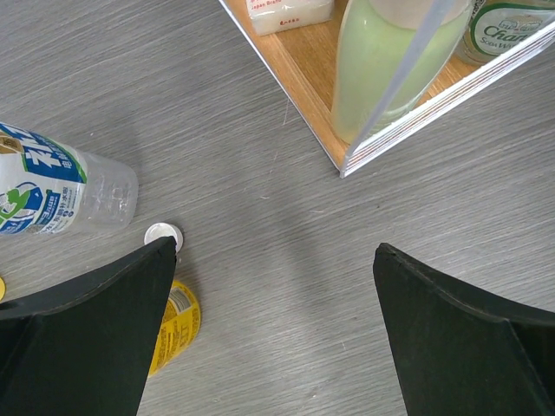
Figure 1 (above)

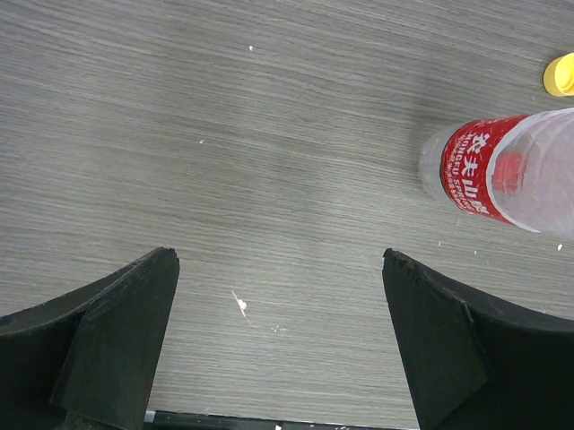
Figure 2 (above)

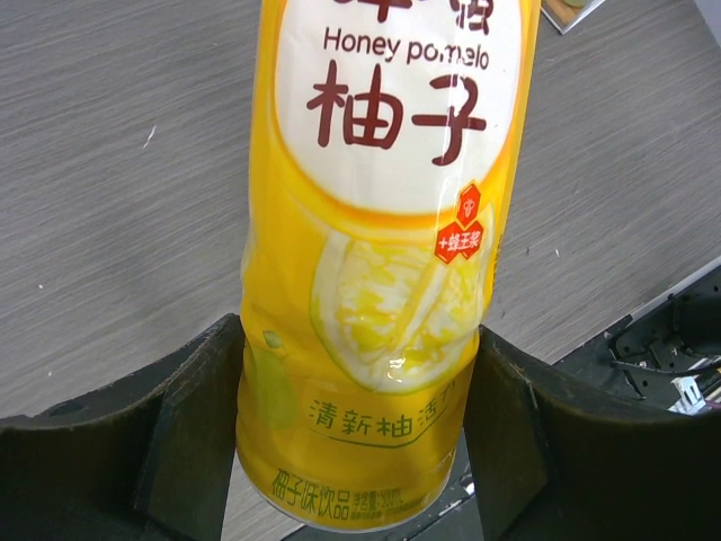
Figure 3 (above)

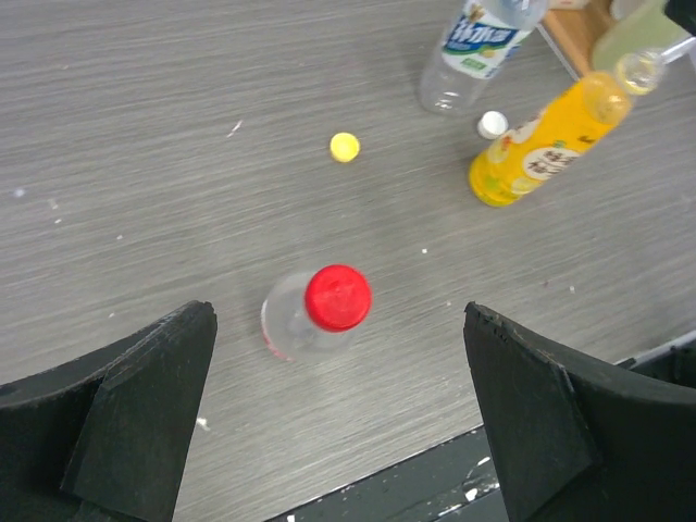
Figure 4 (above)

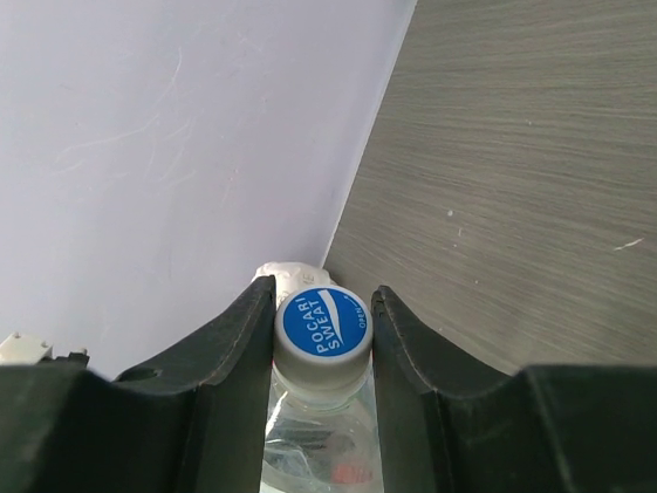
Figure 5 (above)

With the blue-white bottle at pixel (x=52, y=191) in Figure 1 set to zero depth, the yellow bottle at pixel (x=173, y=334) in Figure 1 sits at 3.7 cm.
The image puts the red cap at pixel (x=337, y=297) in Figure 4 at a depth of 19.7 cm.
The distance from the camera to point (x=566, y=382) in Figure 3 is 8.9 cm.
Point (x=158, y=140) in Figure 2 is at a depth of 24.4 cm.
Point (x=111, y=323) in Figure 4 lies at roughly 38.3 cm from the camera.
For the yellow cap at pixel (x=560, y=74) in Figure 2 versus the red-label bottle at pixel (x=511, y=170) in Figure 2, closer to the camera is the red-label bottle.
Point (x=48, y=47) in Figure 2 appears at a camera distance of 22.5 cm.
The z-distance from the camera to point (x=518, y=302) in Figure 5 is 47.4 cm.
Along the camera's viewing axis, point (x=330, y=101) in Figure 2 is 25.6 cm out.
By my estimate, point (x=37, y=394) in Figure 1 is 6.9 cm from the camera.
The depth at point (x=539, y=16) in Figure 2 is 26.5 cm.
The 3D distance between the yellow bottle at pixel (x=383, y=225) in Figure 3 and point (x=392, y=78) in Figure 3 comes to 2.8 cm.
